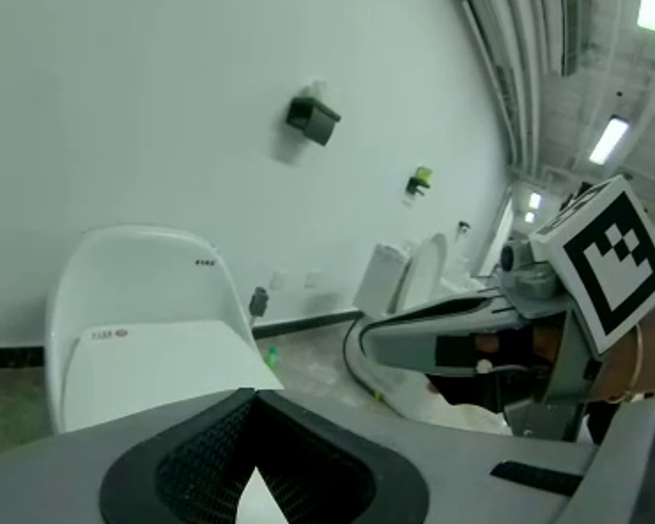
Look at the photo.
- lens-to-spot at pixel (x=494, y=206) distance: 4629 millimeters
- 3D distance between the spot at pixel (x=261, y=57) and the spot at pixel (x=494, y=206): 5041 millimeters
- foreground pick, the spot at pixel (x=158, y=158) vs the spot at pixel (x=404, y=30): the spot at pixel (x=158, y=158)
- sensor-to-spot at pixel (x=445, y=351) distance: 154 millimeters
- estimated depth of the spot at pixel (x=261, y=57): 728 millimeters
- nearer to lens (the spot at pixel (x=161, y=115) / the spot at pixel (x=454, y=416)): the spot at pixel (x=161, y=115)
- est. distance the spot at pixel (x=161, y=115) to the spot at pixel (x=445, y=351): 811 millimeters
